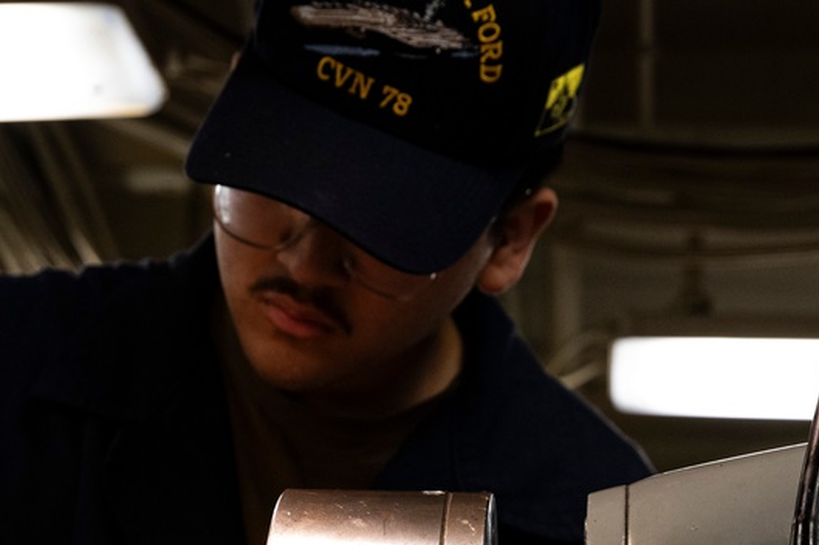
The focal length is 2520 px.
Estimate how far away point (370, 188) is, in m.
1.345
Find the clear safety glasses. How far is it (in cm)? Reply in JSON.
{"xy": [293, 226], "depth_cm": 140.7}
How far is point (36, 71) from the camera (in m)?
1.812
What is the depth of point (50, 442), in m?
1.489
